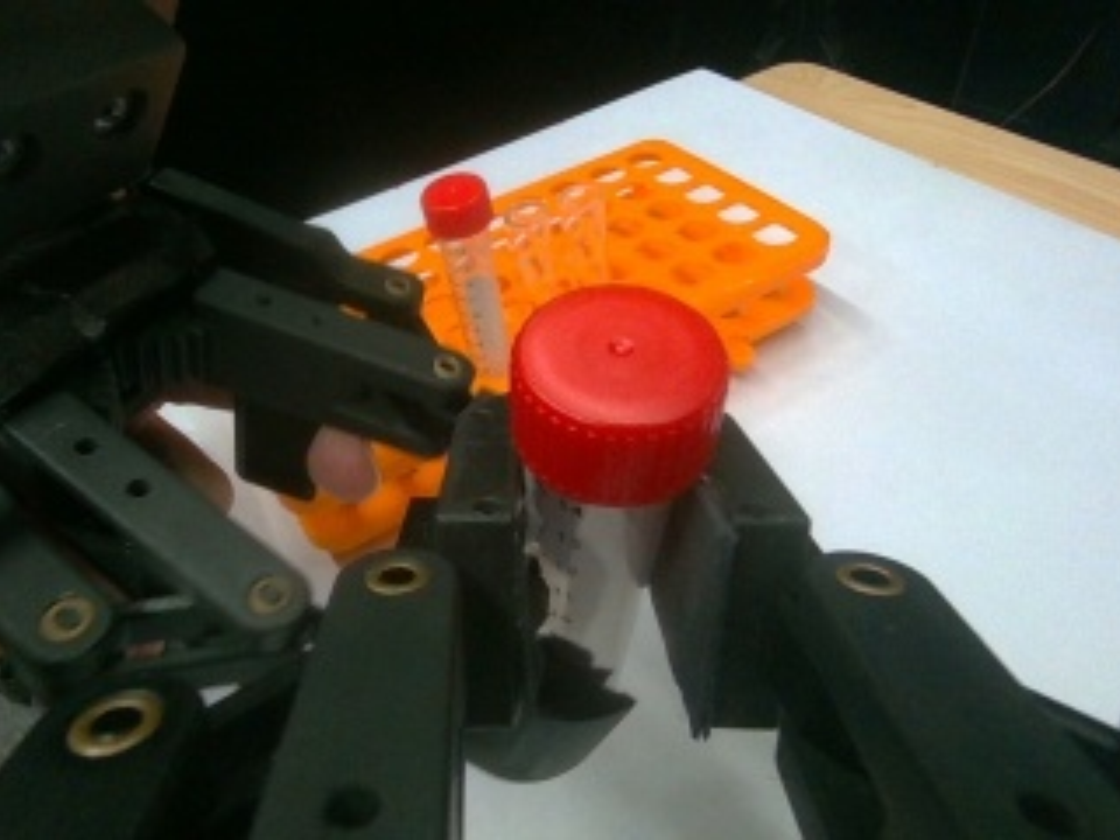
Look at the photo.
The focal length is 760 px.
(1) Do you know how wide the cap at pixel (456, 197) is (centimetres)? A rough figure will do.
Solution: 2
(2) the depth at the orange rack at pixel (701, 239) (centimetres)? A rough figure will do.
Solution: 33
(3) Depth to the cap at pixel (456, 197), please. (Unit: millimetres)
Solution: 224
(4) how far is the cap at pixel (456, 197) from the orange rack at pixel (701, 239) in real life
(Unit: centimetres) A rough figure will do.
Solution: 15
